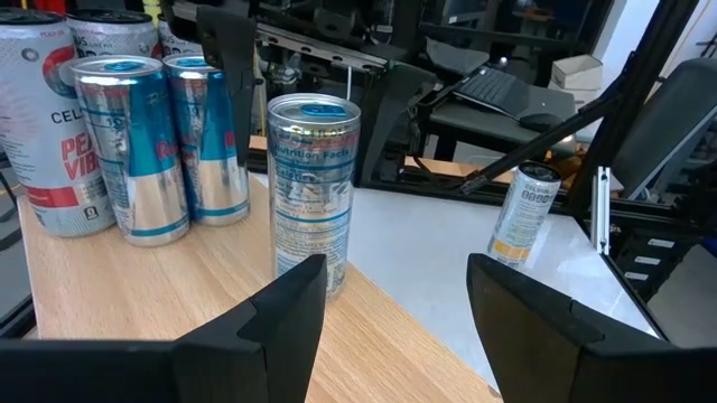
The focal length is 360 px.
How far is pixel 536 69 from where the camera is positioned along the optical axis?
3482 mm

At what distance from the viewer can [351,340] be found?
0.777 ft

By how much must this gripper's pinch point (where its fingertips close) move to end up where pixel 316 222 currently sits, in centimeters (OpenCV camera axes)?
(-3.6, -0.9, 9.6)

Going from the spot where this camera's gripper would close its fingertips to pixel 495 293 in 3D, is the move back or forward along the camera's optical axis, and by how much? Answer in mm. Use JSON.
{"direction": "back", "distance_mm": 24}

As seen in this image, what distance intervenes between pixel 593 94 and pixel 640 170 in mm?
2283

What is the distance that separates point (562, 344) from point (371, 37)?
198mm

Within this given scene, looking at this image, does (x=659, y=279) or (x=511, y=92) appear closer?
(x=659, y=279)

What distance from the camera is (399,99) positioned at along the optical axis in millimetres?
216

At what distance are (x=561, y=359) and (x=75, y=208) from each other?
330mm

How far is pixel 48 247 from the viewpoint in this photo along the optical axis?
0.905 ft

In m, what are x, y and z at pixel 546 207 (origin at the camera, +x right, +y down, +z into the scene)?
(0.241, 0.004, 0.472)

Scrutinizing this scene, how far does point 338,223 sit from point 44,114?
0.208 m

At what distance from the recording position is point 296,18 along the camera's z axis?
19.9 centimetres

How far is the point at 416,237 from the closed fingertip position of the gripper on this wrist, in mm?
479

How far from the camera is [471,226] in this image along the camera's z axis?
0.626 m

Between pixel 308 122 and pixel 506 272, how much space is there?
0.122m

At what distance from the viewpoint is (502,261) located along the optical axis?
52.2 cm

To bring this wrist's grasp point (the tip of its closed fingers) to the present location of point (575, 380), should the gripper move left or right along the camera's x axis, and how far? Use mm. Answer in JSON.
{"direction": "right", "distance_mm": 25}

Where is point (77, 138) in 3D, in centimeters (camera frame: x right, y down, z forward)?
(-20.0, -4.7, 25.3)

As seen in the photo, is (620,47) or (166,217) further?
(620,47)

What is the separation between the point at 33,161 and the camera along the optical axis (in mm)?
248

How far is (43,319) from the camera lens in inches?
8.88

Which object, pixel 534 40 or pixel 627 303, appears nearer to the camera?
pixel 627 303

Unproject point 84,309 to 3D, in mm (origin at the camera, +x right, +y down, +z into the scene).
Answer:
(-182, 69, 235)

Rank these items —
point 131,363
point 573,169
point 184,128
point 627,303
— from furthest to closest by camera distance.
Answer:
point 573,169
point 627,303
point 184,128
point 131,363

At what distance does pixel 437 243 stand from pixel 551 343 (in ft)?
1.704

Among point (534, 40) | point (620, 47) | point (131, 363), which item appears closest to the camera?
point (131, 363)
